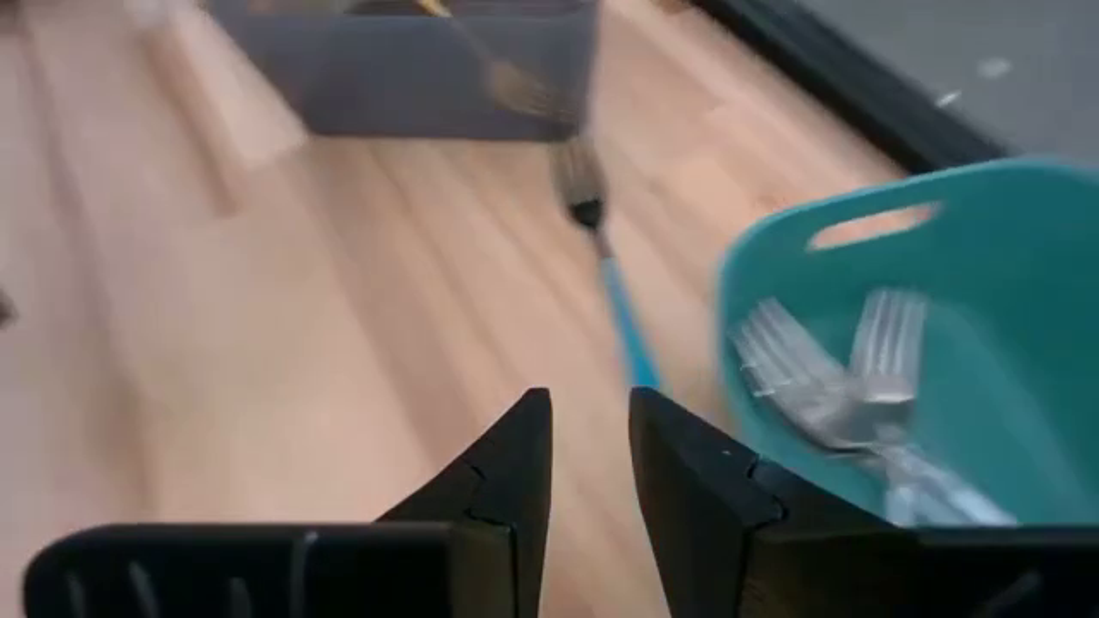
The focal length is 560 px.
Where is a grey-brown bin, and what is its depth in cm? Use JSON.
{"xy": [404, 69], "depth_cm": 27.8}
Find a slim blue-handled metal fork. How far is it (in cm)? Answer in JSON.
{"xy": [612, 273], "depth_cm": 27.1}
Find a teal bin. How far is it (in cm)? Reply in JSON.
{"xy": [1005, 352], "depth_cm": 22.8}
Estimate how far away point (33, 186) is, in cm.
33.3
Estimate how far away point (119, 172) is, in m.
0.333
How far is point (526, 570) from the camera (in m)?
0.068
